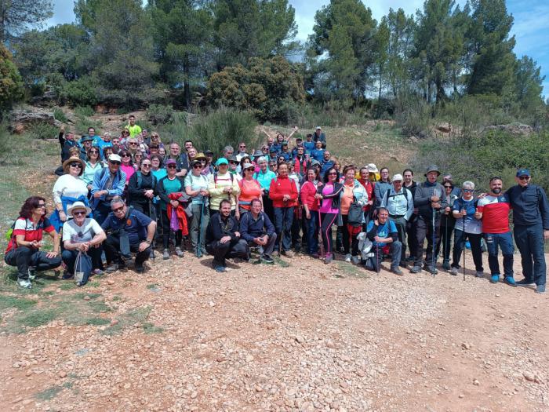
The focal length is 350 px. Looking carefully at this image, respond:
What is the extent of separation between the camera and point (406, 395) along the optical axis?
316 centimetres

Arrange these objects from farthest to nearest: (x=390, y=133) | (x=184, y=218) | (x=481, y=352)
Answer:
(x=390, y=133) → (x=184, y=218) → (x=481, y=352)

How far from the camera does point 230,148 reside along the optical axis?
701cm

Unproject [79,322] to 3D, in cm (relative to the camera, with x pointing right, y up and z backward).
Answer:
(-214, -127, -386)

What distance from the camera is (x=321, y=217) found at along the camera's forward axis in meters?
6.46

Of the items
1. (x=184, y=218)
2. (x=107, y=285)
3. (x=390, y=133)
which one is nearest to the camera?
(x=107, y=285)

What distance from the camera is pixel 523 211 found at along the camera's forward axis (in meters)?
5.80

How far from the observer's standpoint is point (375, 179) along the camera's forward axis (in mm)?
7266

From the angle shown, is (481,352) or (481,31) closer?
(481,352)

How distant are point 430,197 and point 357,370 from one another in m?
3.84

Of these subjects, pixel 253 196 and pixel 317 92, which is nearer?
pixel 253 196

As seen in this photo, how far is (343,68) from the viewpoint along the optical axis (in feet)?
82.5

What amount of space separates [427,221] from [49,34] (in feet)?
91.2

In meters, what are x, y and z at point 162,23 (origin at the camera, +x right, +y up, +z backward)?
(-7.46, 12.14, -23.45)

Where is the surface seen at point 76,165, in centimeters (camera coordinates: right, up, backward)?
(-296, 60, -525)

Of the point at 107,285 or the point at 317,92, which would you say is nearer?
the point at 107,285

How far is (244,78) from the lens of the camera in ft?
71.7

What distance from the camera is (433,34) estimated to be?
90.9ft

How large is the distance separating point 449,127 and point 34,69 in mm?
23137

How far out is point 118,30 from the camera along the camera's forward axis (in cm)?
2164

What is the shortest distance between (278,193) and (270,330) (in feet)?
9.49

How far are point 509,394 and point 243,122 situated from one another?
10.4 meters

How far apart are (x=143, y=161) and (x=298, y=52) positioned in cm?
2426
